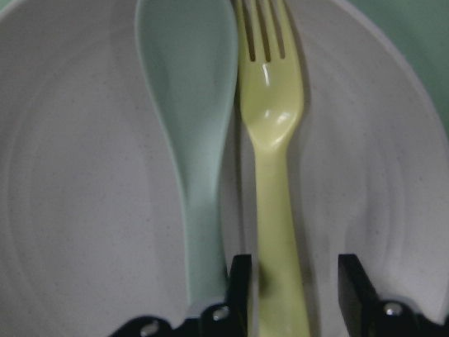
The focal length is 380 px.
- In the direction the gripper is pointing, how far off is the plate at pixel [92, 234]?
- 7 mm
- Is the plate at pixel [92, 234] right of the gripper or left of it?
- left
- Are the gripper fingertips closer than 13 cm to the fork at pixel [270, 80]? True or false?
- true
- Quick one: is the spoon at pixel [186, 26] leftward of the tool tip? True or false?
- true
